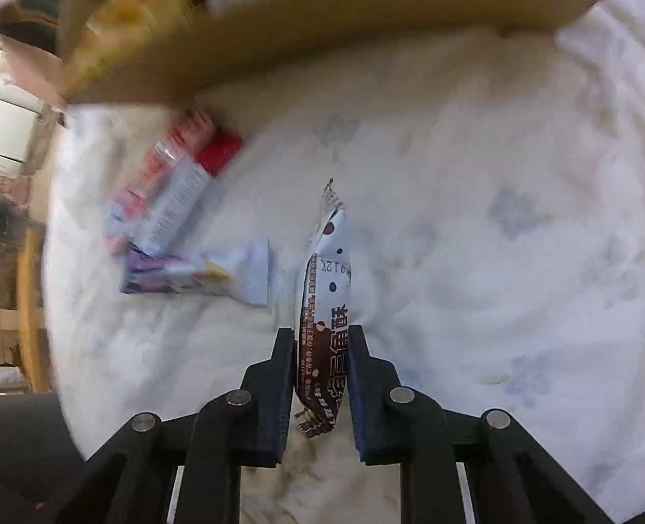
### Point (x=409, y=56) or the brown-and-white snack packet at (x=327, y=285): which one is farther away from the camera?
Point (x=409, y=56)

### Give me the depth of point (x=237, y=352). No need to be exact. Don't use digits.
One hundred fifty-two millimetres

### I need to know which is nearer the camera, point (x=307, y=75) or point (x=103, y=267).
Point (x=307, y=75)

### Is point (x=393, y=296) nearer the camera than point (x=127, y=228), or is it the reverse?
Point (x=393, y=296)

